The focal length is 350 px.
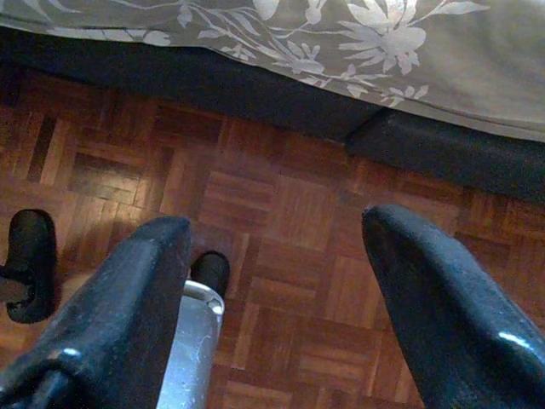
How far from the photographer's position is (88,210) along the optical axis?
0.650 m

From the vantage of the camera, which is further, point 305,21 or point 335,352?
point 335,352

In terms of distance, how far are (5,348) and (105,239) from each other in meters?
0.267

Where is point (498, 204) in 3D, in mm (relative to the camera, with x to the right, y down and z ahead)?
(490, 4, 728)

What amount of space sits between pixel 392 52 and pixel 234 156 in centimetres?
39.7

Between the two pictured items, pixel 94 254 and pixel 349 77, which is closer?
pixel 349 77

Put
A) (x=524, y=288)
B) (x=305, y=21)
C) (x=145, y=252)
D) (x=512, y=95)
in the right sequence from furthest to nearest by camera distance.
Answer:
(x=524, y=288) > (x=512, y=95) > (x=305, y=21) > (x=145, y=252)

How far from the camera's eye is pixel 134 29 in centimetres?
37.8

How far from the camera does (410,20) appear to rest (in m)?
0.299

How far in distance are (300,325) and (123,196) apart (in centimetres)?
43.2

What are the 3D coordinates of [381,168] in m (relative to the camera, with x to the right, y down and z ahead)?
(0.226, -0.070, 0.702)

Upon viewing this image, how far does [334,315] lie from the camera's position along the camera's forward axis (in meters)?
0.689

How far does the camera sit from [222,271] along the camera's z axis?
64.0 cm

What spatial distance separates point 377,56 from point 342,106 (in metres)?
0.131

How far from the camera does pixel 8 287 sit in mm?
569

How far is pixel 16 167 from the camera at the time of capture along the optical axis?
2.113 feet

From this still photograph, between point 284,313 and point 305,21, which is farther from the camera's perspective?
point 284,313

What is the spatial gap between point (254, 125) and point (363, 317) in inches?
17.64

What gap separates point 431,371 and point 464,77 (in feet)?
1.235

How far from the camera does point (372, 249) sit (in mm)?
96

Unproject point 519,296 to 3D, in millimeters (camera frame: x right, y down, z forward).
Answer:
(538, 205, 730)

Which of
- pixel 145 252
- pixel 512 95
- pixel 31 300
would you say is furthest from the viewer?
pixel 31 300

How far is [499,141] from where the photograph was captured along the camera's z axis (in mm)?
475
